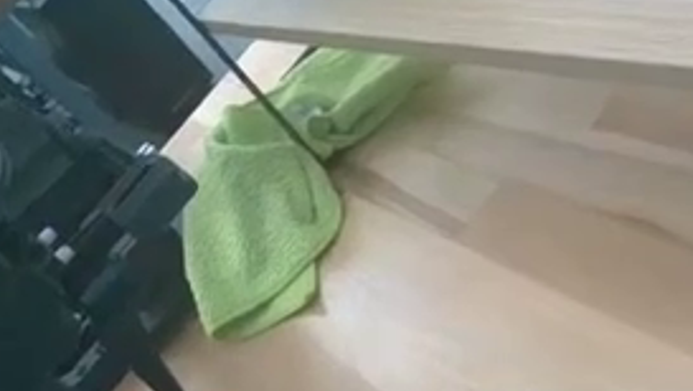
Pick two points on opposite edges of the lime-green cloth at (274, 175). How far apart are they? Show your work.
Physical size ≈ 9.9 cm
Edge pixels: (212, 141), (341, 211)
Size in the image = sqrt((341 - 212)^2 + (211 - 141)^2) = 147 px
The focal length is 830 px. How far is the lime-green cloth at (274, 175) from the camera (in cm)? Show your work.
Distance = focal length * physical size / size in the image = 830 * 9.9 / 147 = 55.9 cm
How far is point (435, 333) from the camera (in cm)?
44.7
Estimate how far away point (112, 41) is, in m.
2.279
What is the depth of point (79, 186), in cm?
51.6
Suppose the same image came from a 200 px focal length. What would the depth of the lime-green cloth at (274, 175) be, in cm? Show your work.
Distance = focal length * physical size / size in the image = 200 * 9.9 / 147 = 13.5 cm
